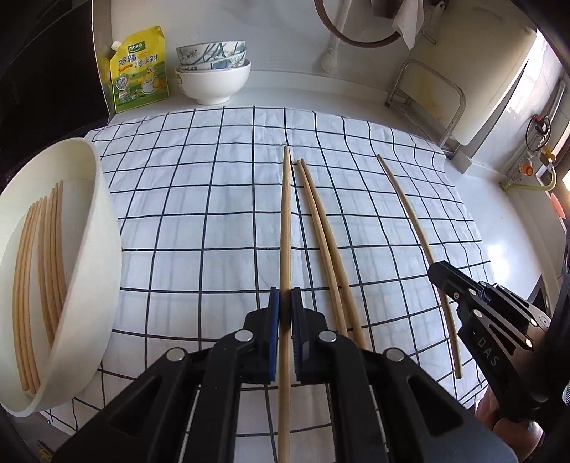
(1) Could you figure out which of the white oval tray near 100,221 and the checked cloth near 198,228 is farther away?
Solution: The checked cloth
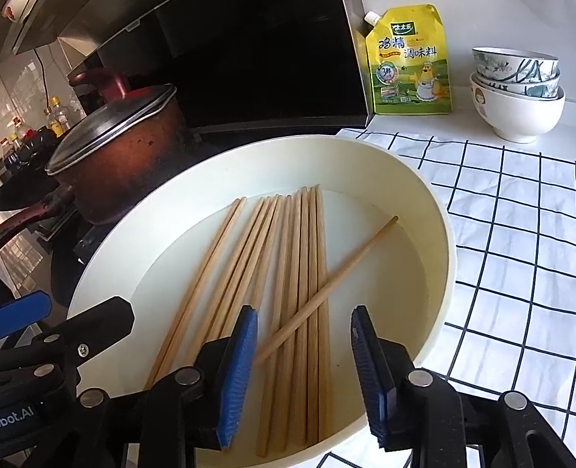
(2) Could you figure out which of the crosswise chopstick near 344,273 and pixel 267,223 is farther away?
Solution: Pixel 267,223
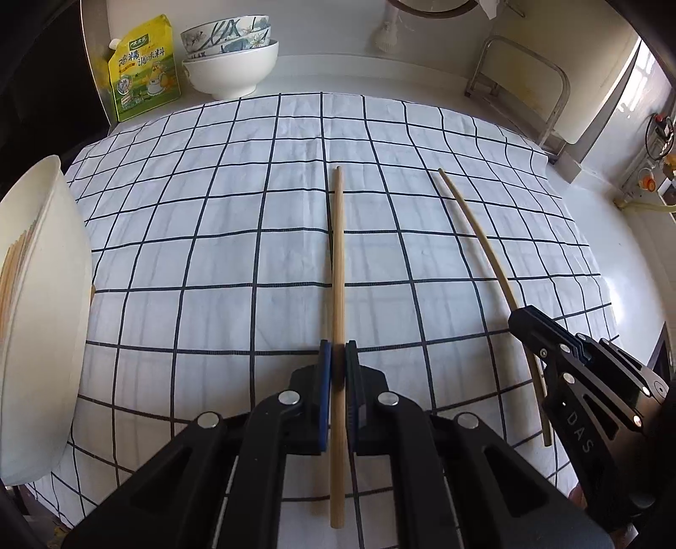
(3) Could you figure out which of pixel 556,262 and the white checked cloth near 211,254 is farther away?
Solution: Pixel 556,262
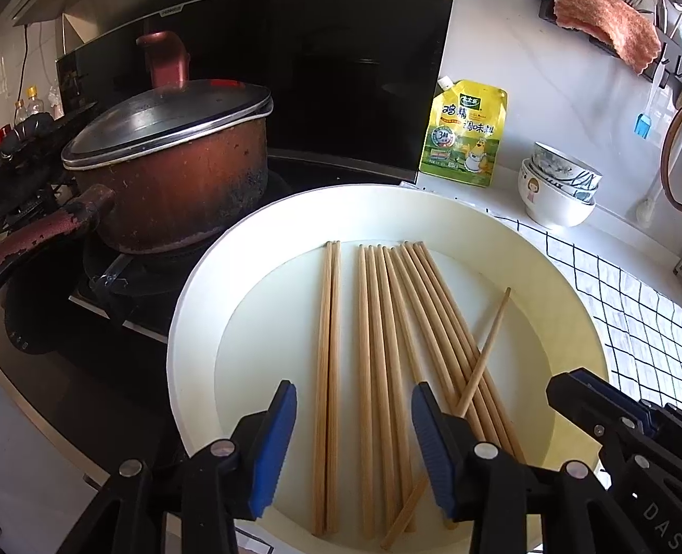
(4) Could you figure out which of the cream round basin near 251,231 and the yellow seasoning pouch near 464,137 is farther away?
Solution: The yellow seasoning pouch
